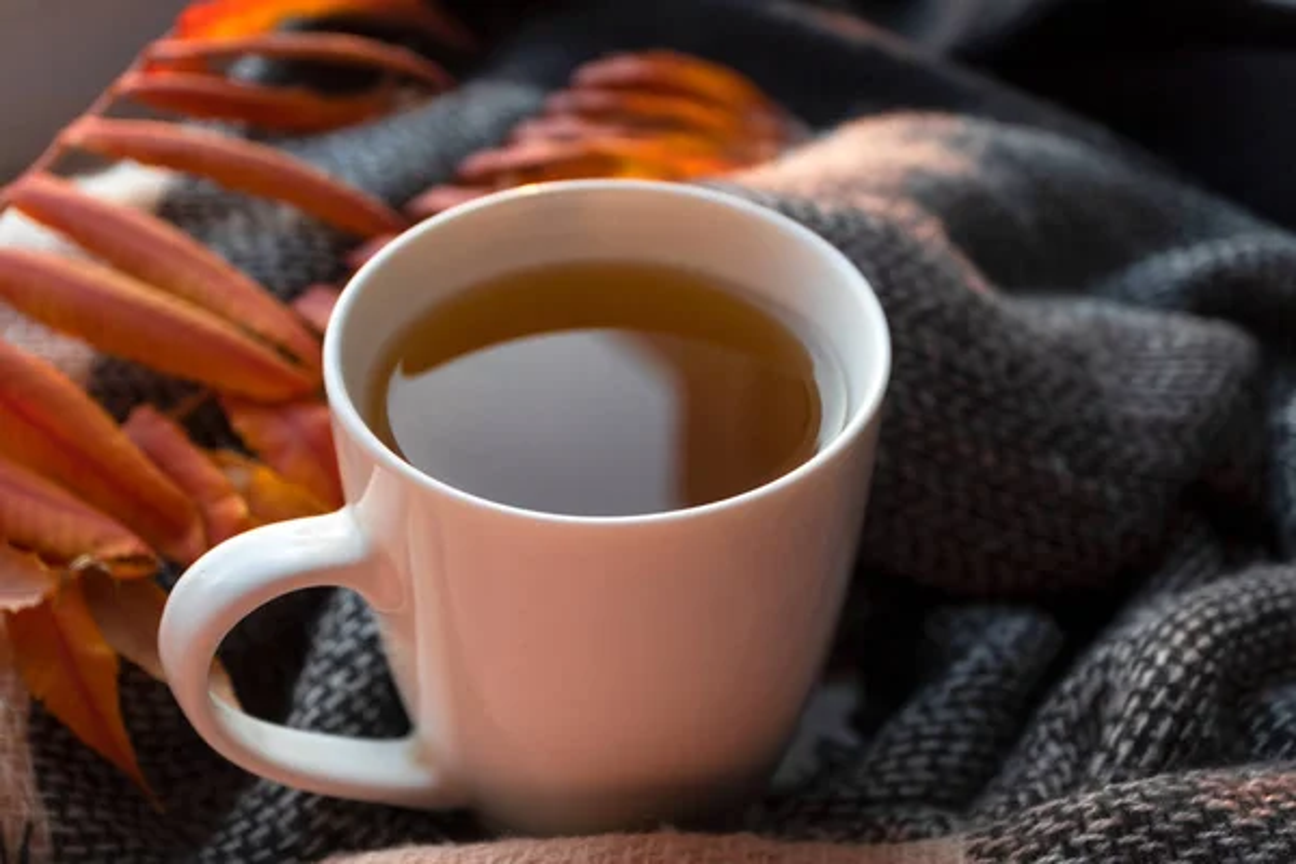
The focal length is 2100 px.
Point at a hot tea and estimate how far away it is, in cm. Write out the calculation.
Location: (605, 392)
Edge pixels: (372, 392), (843, 392)
Apparent size = 843 - 372 = 471 px
True size ~ 8.0 cm
Distance from the camera = focal length * true size / apparent size = 2100 * 8.0 / 471 = 35.7 cm
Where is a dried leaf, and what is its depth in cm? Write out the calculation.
Location: (236, 169)
Edge pixels: (72, 126), (405, 225)
Apparent size = sqrt((405 - 72)**2 + (225 - 126)**2) = 347 px
True size ~ 6.6 cm
Distance from the camera = focal length * true size / apparent size = 2100 * 6.6 / 347 = 39.9 cm
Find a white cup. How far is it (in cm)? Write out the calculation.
Location: (562, 597)
Edge pixels: (335, 791), (847, 260)
Apparent size = sqrt((847 - 335)**2 + (791 - 260)**2) = 738 px
True size ~ 11.0 cm
Distance from the camera = focal length * true size / apparent size = 2100 * 11.0 / 738 = 31.3 cm
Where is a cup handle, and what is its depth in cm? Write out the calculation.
Location: (245, 595)
Edge pixels: (227, 541), (361, 800)
Apparent size = sqrt((361 - 227)**2 + (800 - 541)**2) = 292 px
True size ~ 4.2 cm
Distance from the camera = focal length * true size / apparent size = 2100 * 4.2 / 292 = 30.2 cm
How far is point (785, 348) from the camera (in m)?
0.357
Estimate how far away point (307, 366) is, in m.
0.373
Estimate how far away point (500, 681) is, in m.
0.310
